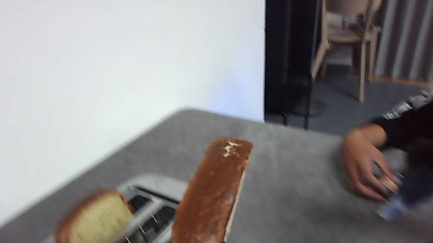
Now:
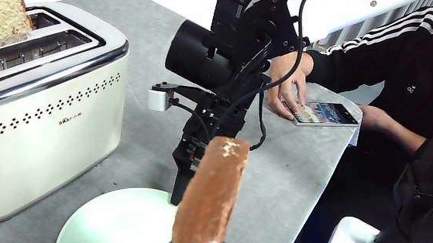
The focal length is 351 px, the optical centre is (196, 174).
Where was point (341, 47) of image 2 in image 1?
[410, 105]
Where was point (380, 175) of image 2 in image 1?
out of view
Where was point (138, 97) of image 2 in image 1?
hidden
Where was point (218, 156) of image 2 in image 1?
moved
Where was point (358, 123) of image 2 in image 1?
out of view
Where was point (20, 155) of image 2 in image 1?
out of view
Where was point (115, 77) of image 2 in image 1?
hidden
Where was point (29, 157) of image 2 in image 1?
out of view
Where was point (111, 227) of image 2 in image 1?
out of view
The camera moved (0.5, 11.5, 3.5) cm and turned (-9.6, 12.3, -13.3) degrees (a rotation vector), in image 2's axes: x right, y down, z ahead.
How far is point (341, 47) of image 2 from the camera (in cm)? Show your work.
Match in image 1: (410, 105)
Lens distortion: small
Corrected for the turn = (410, 105) rotated by (9.6, -12.3, 13.3) degrees = (339, 93)
Parallax in y = 93 - 47 = 46 px
Pixels from centre = 93 - 174 = -81 px
Depth = (focal length · move down - pixels from centre · move ahead) / parallax = (351 · 11.5 - (-81) · 3.5) / 46 = (4036.5 - (-283.5)) / 46 = 4320 / 46 = 93.9 cm
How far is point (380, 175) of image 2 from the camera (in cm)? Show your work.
Match in image 1: out of view, so can't triangulate
Estimated depth ≈ 100.3 cm
